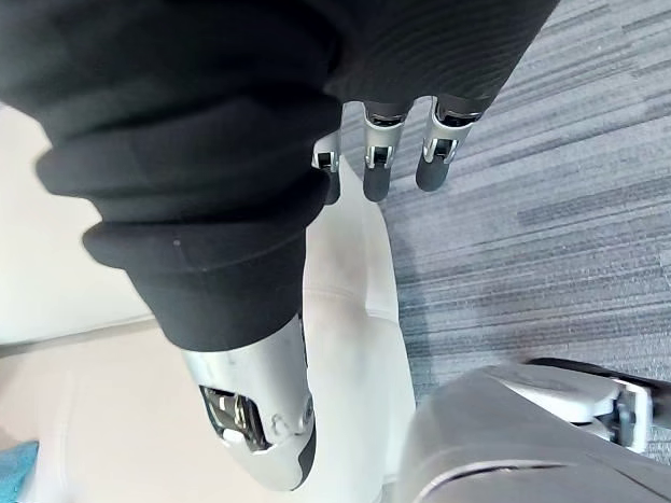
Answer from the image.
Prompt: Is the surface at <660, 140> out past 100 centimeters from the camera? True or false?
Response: false

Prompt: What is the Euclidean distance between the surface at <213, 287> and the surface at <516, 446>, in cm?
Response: 14.1

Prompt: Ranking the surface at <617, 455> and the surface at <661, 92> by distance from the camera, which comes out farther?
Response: surface at <661, 92>

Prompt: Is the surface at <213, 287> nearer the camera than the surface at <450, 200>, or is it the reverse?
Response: surface at <213, 287>

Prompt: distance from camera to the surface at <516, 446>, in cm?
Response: 13.3

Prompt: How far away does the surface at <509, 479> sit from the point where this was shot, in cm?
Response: 11.5

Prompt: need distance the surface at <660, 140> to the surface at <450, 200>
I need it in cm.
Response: 33.4

